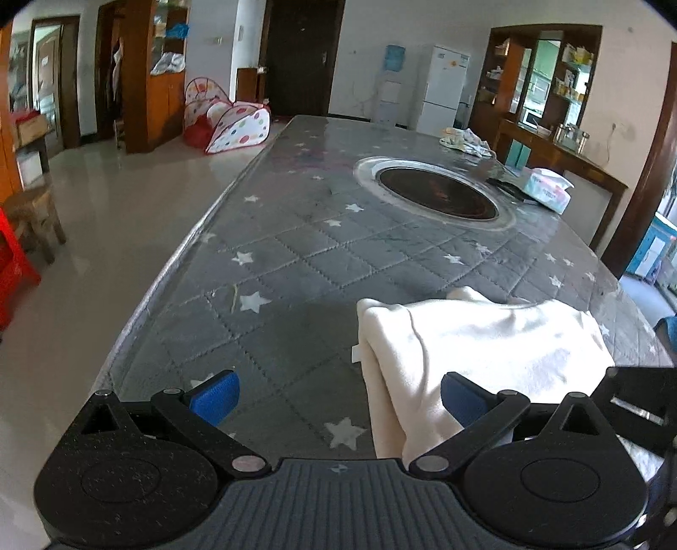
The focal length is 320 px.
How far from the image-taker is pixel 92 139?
279.8 cm

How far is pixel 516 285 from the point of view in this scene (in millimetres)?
332

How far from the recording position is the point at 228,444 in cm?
6.4

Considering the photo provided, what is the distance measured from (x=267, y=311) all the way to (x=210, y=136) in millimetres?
3035

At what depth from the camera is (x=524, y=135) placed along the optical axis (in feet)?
5.35

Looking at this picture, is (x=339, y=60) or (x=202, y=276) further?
(x=339, y=60)

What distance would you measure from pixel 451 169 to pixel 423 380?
62.5cm

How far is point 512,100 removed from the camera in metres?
3.06

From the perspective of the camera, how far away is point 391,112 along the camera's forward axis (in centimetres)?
371.1

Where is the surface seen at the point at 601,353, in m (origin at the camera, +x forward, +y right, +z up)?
(0.230, 0.261, -0.057)

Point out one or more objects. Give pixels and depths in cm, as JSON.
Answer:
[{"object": "grey star-patterned table", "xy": [304, 254], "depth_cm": 31.5}, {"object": "cream-white garment", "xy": [486, 347], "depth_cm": 21.9}, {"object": "tissue pack", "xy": [547, 188], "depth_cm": 57.1}]

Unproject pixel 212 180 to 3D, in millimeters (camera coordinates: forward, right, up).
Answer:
(2036, -929, 842)

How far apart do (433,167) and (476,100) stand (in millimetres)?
4213

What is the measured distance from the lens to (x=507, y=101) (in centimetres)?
308.5

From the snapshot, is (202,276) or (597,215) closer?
(202,276)

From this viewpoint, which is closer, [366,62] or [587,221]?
[587,221]

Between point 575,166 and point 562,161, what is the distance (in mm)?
117

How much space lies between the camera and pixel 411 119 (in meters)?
3.64
